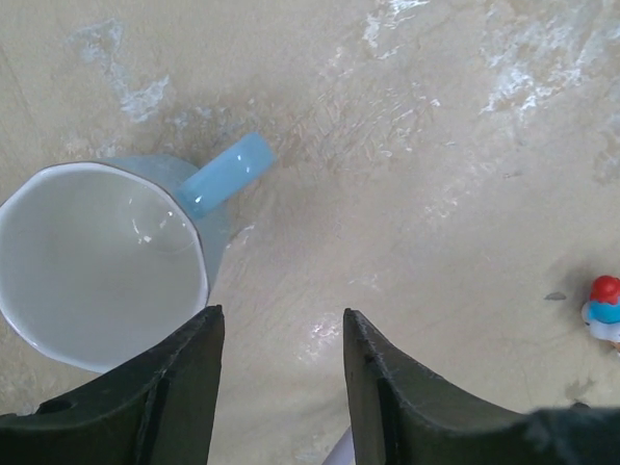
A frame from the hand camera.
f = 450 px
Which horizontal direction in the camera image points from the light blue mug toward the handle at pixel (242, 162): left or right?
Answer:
Right
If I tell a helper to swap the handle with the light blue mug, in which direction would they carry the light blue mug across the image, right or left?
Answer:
Right
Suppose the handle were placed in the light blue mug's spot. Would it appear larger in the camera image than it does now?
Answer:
No
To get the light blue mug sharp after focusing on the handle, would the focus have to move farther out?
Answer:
Yes
